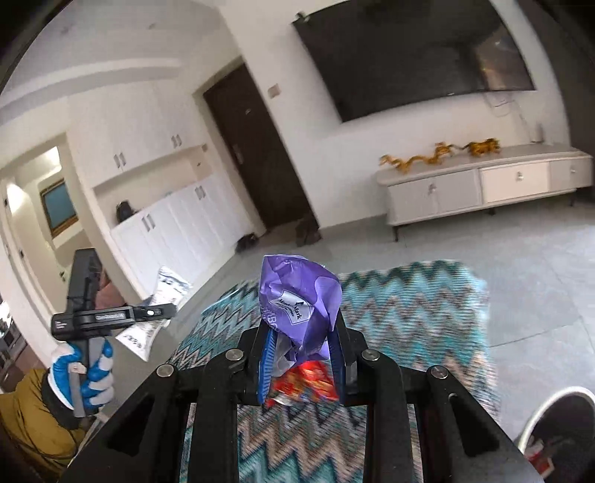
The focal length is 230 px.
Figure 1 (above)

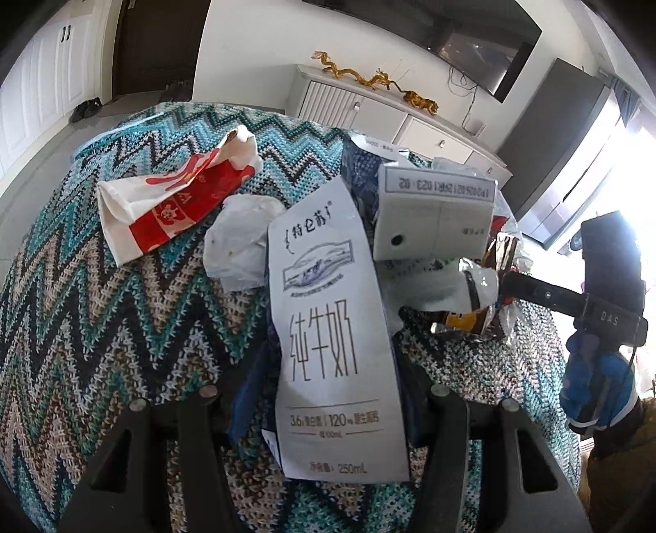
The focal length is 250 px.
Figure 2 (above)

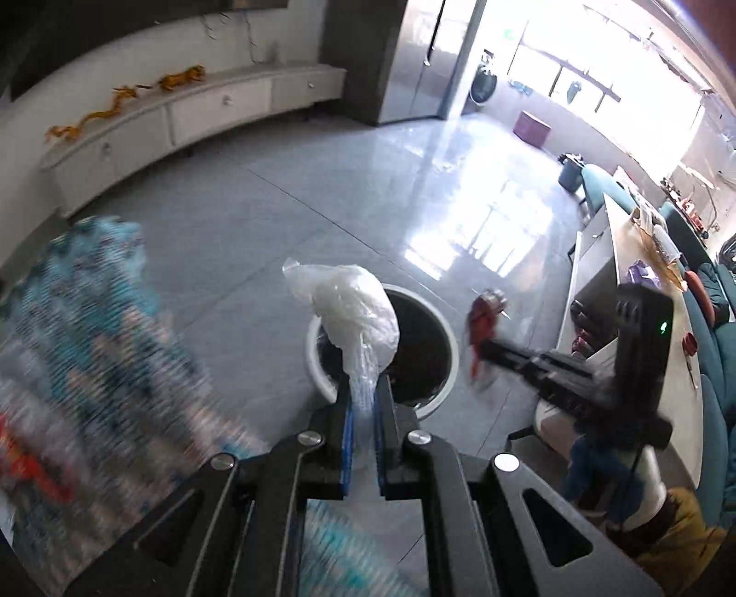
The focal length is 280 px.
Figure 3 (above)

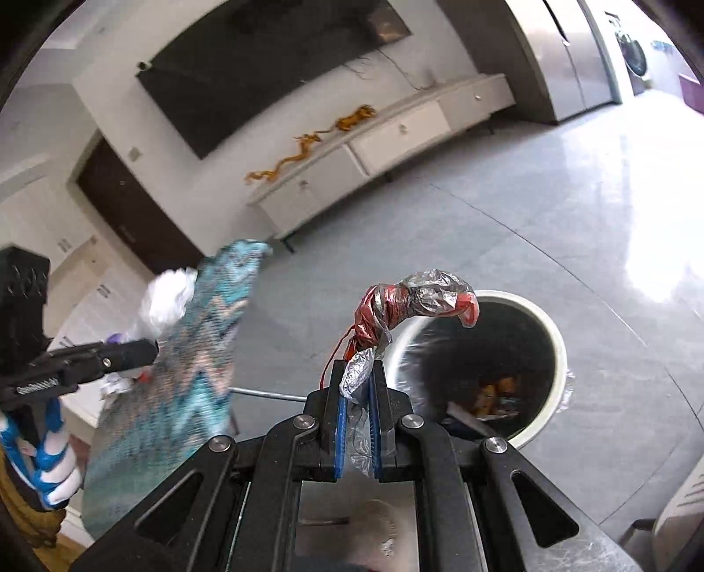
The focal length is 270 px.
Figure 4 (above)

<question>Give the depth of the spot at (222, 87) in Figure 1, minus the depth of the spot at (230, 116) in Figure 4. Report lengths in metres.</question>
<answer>0.81 m</answer>
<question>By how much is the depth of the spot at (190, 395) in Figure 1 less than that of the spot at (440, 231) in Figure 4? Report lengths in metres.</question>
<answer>0.90 m</answer>
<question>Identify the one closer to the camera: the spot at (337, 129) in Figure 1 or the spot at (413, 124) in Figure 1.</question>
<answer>the spot at (413, 124) in Figure 1</answer>
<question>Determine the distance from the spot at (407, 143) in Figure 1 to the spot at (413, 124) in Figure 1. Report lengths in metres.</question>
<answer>around 0.15 m</answer>
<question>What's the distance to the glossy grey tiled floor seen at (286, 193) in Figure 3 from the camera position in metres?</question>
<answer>around 1.02 m</answer>
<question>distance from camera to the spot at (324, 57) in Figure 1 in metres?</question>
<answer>around 1.09 m</answer>
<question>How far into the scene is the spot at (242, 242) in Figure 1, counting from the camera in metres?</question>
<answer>around 2.57 m</answer>
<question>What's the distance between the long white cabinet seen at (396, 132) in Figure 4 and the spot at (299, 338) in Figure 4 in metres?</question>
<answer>around 1.18 m</answer>
